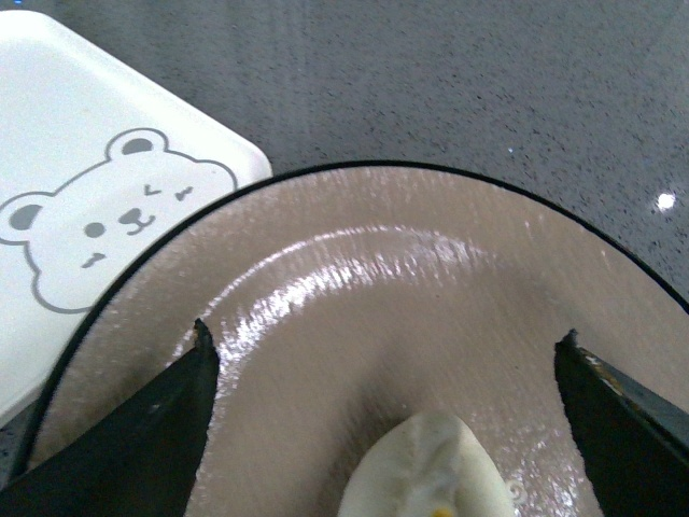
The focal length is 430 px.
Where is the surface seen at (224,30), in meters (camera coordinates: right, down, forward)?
(-0.093, -0.183, 0.332)

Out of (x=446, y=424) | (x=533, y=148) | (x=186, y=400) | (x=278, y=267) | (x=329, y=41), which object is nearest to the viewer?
(x=186, y=400)

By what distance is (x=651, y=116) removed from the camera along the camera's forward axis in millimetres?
284

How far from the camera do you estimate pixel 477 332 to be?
0.540ft

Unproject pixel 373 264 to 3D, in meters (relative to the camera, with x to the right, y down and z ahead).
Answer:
(0.012, 0.000, 0.173)

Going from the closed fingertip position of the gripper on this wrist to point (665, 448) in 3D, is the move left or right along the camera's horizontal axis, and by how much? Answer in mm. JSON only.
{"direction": "right", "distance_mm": 44}

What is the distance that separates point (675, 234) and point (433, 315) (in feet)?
0.511

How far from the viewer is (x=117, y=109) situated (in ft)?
0.903

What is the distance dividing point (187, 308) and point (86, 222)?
11.2cm

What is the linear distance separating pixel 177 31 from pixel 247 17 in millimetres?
56

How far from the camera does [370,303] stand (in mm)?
169

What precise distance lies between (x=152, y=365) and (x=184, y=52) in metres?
0.264

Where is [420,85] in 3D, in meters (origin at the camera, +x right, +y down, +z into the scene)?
(0.052, -0.122, 0.290)

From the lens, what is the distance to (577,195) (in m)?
0.237

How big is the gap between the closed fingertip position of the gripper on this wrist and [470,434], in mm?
47

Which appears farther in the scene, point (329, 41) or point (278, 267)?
point (329, 41)

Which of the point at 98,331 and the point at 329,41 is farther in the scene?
the point at 329,41

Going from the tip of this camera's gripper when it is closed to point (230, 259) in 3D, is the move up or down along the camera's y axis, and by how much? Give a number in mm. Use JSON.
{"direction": "up", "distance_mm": 24}

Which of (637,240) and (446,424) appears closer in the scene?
(446,424)

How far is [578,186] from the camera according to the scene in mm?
241

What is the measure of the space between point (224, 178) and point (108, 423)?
18.4cm

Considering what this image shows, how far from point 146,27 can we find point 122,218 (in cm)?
20.1

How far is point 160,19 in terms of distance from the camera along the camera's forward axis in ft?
1.118

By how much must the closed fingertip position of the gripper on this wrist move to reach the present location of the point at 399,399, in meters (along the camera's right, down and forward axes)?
(0.011, 0.026, 0.049)

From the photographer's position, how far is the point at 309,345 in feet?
0.521

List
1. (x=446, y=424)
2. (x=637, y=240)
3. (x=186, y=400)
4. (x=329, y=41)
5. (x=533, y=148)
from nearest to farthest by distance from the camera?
(x=186, y=400) < (x=446, y=424) < (x=637, y=240) < (x=533, y=148) < (x=329, y=41)

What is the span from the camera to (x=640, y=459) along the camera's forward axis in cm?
7.5
